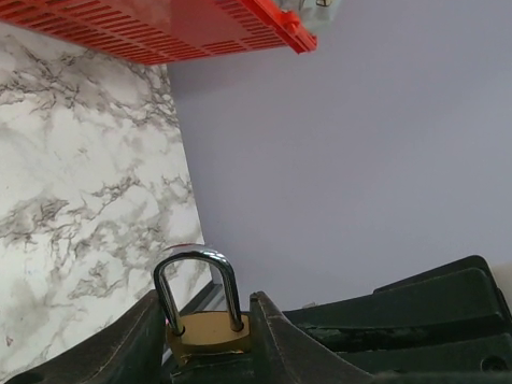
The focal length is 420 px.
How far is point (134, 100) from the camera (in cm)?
57.8
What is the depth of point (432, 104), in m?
0.59
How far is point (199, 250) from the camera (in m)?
0.12
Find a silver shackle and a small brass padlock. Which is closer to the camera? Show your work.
Silver shackle: pixel (186, 252), depth ≈ 11.5 cm
Small brass padlock: pixel (201, 332), depth ≈ 15.0 cm
Compare the depths: 11.5 < 15.0
Answer: silver shackle
